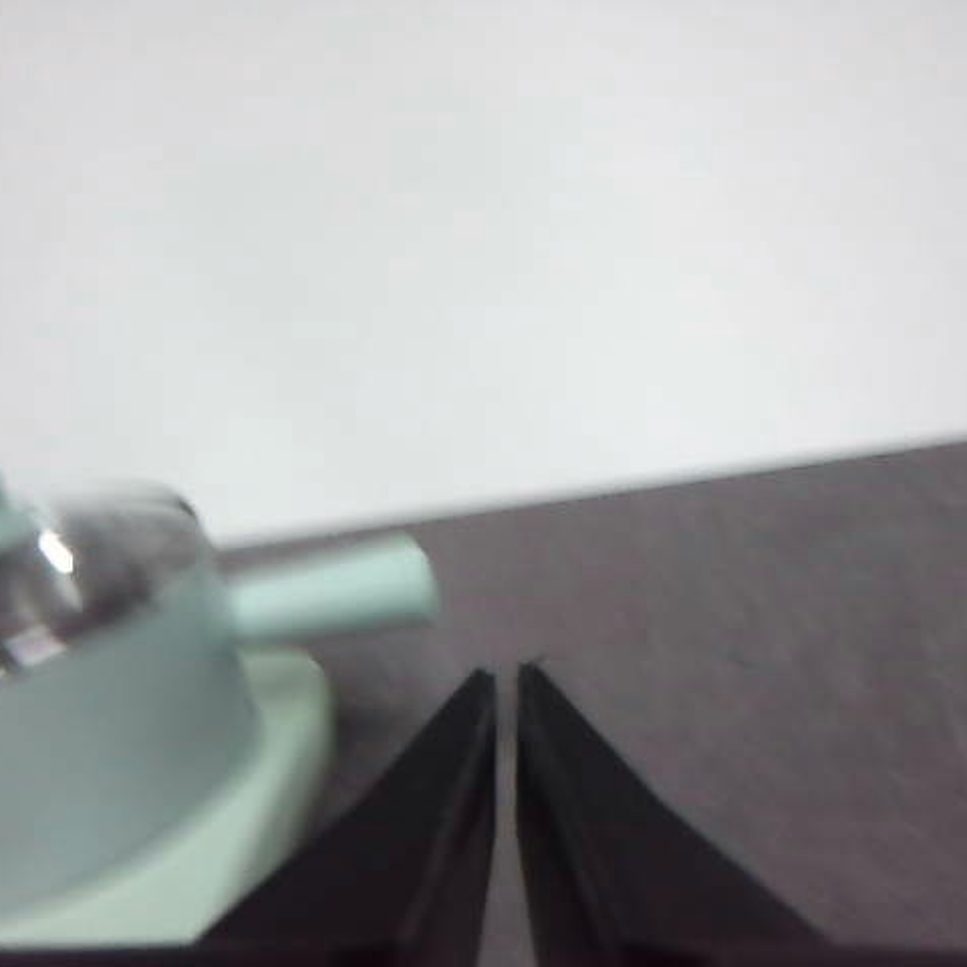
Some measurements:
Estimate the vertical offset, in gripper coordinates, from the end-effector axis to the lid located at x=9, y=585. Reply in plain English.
The up/down offset of the lid located at x=9, y=585 from the tool axis, in the end effector's frame, is 7.4 cm down.
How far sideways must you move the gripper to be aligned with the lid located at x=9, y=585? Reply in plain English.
16.9 cm left to line up with the lid located at x=9, y=585.
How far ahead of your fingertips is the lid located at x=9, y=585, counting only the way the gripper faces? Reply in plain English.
About 17.4 cm, forward only.
